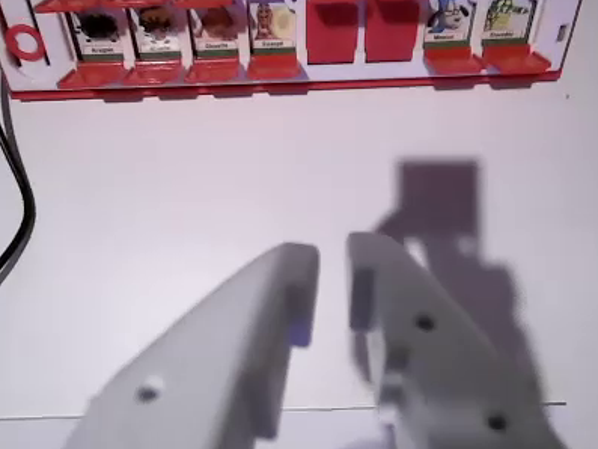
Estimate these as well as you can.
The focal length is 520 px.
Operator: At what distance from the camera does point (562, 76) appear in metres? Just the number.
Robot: 0.301
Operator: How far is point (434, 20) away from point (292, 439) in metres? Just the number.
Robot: 0.230
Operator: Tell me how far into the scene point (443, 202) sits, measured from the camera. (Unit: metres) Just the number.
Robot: 0.293
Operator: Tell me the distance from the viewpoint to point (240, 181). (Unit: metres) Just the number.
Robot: 0.292
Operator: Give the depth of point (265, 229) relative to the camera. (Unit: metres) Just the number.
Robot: 0.290
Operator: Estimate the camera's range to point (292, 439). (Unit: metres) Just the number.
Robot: 0.276
